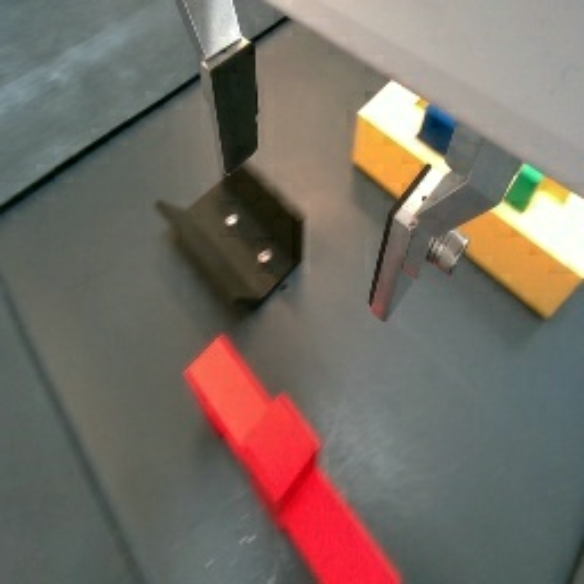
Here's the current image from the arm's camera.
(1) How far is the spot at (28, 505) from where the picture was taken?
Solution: 251 mm
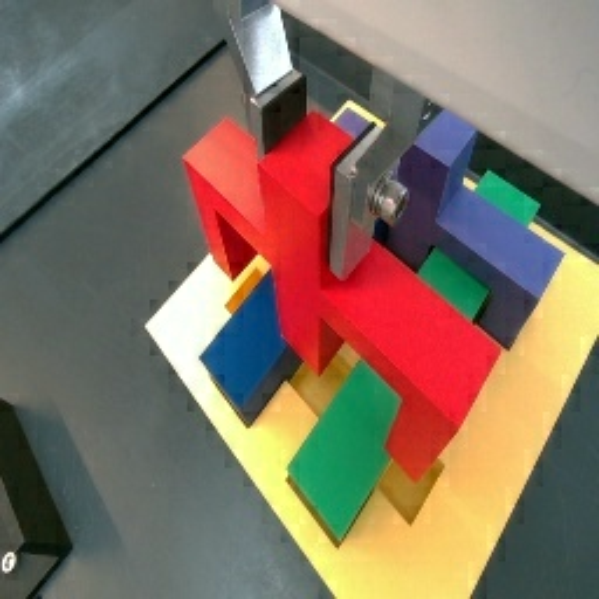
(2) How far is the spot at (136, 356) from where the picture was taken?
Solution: 314 mm
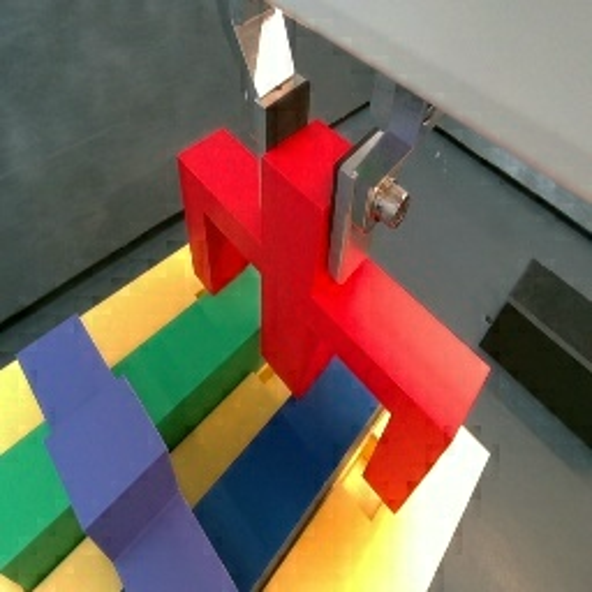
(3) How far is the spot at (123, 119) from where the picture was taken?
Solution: 333 mm
